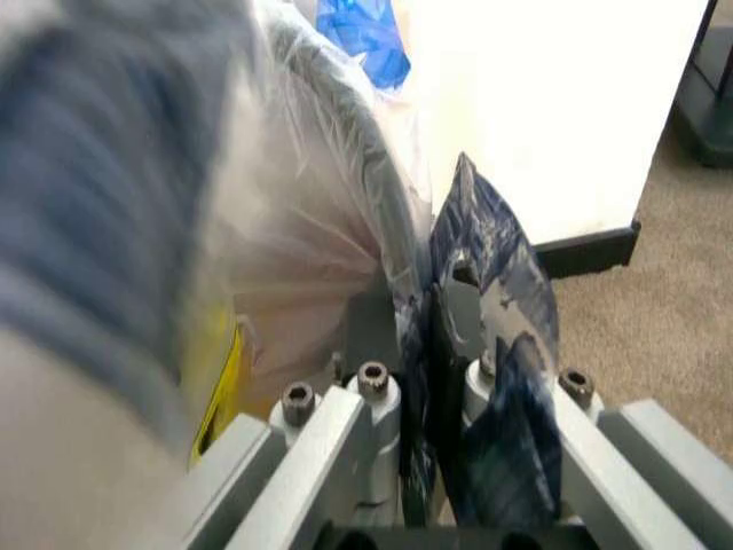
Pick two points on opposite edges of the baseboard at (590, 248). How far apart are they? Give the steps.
True span ~ 5.2 cm
Edges: (587, 235), (596, 271)
Span in the image = sqrt((596 - 587)**2 + (271 - 235)**2) = 37 px
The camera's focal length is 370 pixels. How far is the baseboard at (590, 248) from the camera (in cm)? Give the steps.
Distance from the camera = focal length * true span / span in the image = 370 * 5.2 / 37 = 52.0 cm
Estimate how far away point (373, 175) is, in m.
0.108
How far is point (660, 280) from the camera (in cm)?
52.7
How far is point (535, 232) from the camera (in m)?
0.513
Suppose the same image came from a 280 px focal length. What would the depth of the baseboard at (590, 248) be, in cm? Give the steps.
Distance from the camera = focal length * true span / span in the image = 280 * 5.2 / 37 = 39.4 cm
